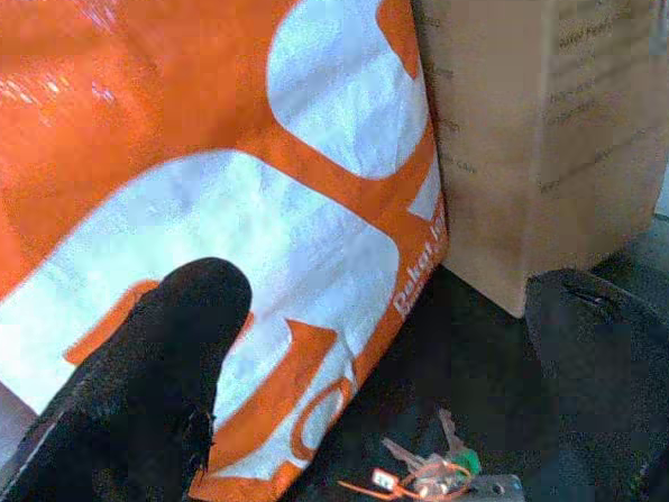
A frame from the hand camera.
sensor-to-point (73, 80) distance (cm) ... 15.3
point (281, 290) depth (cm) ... 22.7
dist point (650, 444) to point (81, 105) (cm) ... 17.7
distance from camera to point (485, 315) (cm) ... 36.5
